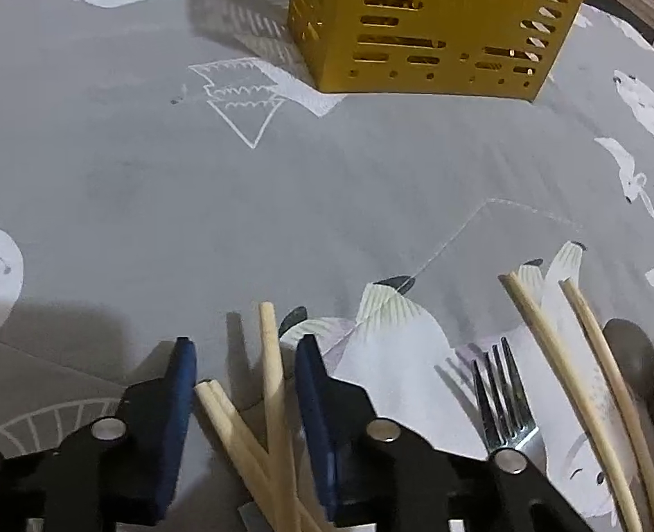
camera to the bench at (120, 192) distance pls
In cm, please. Just the number. 14.8
Estimate the camera's range to the surface at (546, 238). In cm, please. Just the number. 18.0
Distance from camera to the surface at (398, 309): does it exceed 34 centimetres? (Y/N) N
How far from the camera would you say the surface at (119, 11) is, in cm? Just the number. 20.7
I'd like the distance from the camera to the surface at (266, 247). In cm, please. Just the number. 15.0
How far from the camera would you say the surface at (129, 324) is, in cm? Just the number. 12.6
From the bench at (120, 192), how far is the surface at (285, 453), in cm? Just the number. 11.2
